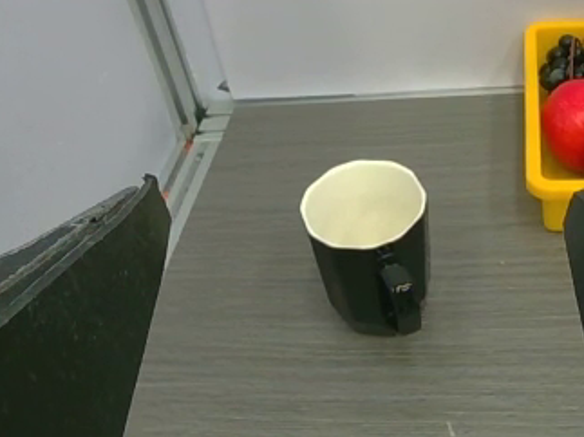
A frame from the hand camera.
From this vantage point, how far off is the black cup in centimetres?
about 51.1 centimetres
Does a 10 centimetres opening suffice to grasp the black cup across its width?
yes
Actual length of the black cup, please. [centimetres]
about 12.1 centimetres
